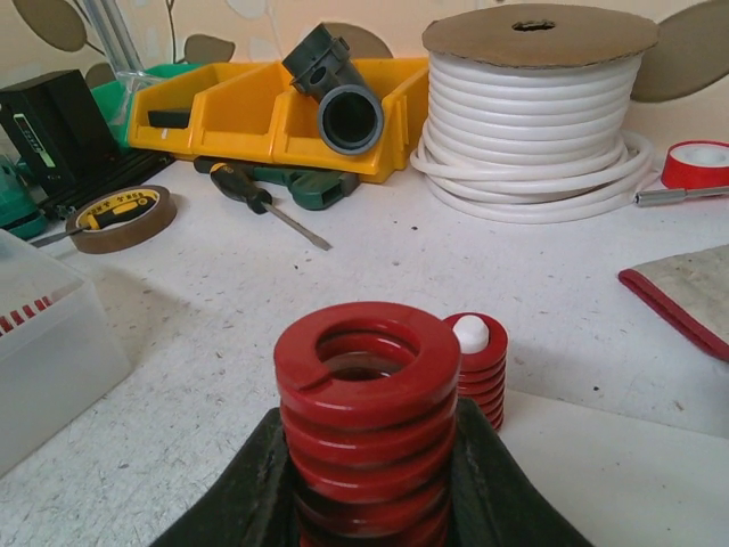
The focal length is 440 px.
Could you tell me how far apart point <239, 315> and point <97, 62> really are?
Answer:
24.5 in
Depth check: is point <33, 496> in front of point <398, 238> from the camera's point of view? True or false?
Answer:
true
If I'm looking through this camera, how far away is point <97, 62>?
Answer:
27.2 in
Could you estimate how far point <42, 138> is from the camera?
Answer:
18.9 in
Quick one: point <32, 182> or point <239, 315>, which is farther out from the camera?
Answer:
point <32, 182>
